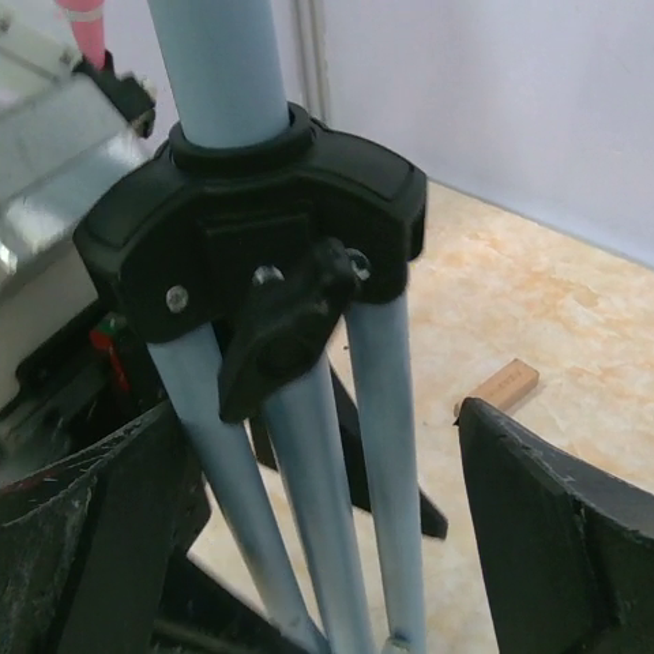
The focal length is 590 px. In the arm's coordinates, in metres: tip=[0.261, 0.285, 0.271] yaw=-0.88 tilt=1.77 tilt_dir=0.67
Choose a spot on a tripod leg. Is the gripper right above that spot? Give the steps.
Tripod leg: pixel (376, 320)
Where the gripper would land: (324, 412)
Offset right in the picture ≈ 0.014 m
Offset up in the picture ≈ -0.010 m, after correcting for the viewing angle (in raw pixels, the point is above the landing spot)
Picture right, in the arm's axes = (cos(yaw), sin(yaw)) = (cos(-0.88), sin(-0.88)) = (0.637, -0.771)
Picture up, in the arm's axes = (-sin(yaw), cos(yaw)) = (0.771, 0.637)
Move = offset right × picture right + offset up × picture up = 0.014 × (0.637, -0.771) + (-0.010) × (0.771, 0.637) = (0.001, -0.017) m
Goal = tip + move = (0.261, 0.285) + (0.001, -0.017) = (0.262, 0.268) m
Distance to move = √(0.001² + (-0.017)²) = 0.017 m
Lined up (within 0.02 m)? 0.017 < 0.02, so yes
